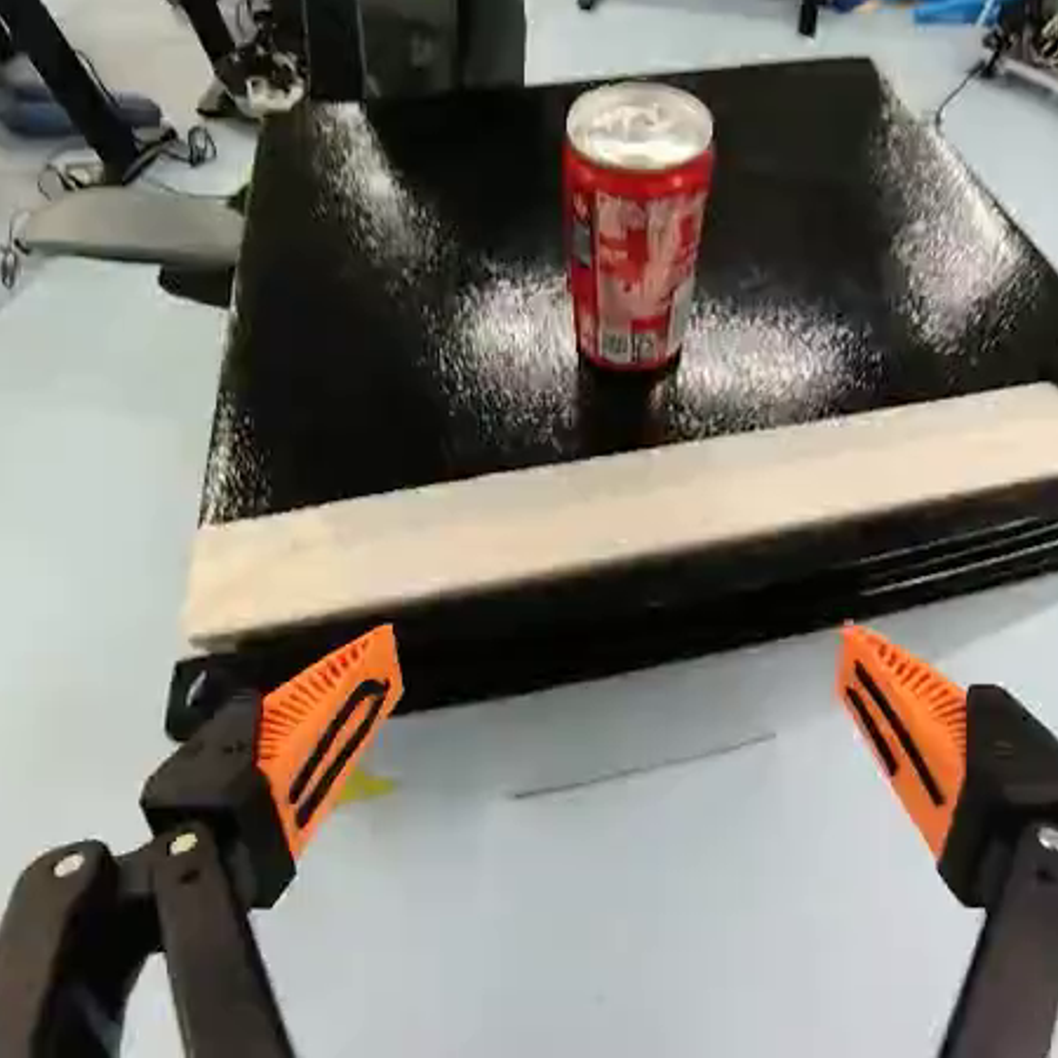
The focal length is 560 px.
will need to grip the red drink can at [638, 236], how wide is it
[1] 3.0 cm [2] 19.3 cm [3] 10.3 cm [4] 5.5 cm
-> 4
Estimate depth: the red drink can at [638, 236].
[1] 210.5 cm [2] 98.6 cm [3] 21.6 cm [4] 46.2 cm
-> 3
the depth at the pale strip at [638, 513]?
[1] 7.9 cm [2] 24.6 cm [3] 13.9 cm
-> 2
